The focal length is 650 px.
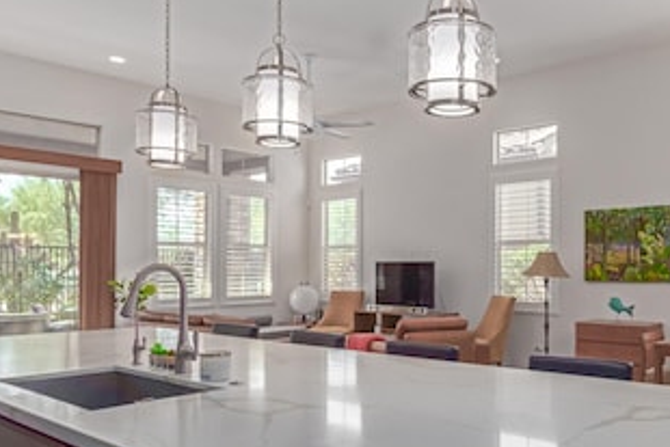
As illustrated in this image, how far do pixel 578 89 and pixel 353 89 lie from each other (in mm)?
2672

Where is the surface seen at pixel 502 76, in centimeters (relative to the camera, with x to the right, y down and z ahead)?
(191, -164, 725)

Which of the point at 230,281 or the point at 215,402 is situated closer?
the point at 215,402

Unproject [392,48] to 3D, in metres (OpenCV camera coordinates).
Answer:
(0.60, -1.69, 6.47)

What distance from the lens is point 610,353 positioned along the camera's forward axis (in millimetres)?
5653

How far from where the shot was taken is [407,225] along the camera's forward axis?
819 centimetres

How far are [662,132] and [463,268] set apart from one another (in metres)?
2.68

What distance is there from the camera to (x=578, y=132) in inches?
260

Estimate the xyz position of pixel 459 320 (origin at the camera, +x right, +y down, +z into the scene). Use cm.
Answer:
(130, 101, 655)

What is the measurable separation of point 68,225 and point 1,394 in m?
5.92

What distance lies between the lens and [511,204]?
282 inches

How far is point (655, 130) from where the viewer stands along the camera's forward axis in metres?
6.00

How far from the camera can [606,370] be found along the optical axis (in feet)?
7.16

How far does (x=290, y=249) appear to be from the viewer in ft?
30.7

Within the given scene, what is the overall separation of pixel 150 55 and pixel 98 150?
136 cm

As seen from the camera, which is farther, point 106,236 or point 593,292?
point 106,236

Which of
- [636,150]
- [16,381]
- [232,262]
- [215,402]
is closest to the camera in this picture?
[215,402]

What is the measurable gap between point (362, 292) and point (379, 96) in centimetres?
250

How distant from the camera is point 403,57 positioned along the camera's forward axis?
6.66 meters

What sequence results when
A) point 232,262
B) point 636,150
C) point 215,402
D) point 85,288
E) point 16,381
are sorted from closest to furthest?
point 215,402
point 16,381
point 636,150
point 85,288
point 232,262

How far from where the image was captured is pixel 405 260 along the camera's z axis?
321 inches

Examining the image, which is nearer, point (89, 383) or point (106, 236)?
point (89, 383)

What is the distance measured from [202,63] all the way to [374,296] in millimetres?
3346
